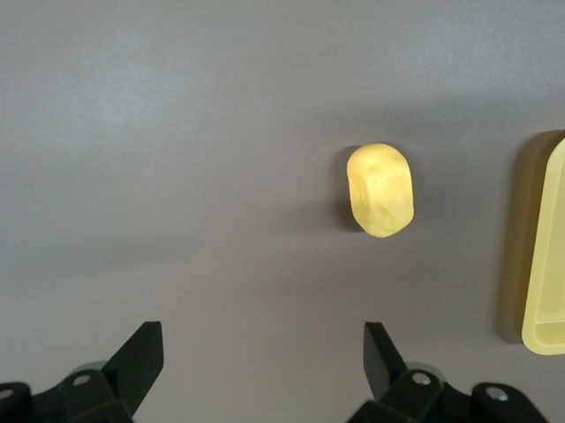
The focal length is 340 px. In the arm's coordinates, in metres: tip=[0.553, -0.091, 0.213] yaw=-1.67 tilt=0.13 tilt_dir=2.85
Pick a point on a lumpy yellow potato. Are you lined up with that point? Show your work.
Lumpy yellow potato: pixel (380, 176)
Going straight down, the gripper lands at: (280, 233)
Offset right in the picture ≈ 0.089 m
Offset up in the picture ≈ 0.064 m
Picture right, in the arm's axes = (cos(yaw), sin(yaw)) = (cos(-1.67), sin(-1.67)) = (-0.099, -0.995)
Picture up, in the arm's axes = (-sin(yaw), cos(yaw)) = (0.995, -0.099)
Move = offset right · picture right + offset up · picture up = 0.089 · (-0.099, -0.995) + 0.064 · (0.995, -0.099) = (0.055, -0.095) m
Goal = tip + move = (0.553, -0.091) + (0.055, -0.095) = (0.608, -0.186) m
Distance to move = √(0.055² + (-0.095)²) = 0.110 m
Lined up (within 0.02 m)? 0.110 ≥ 0.02, so no
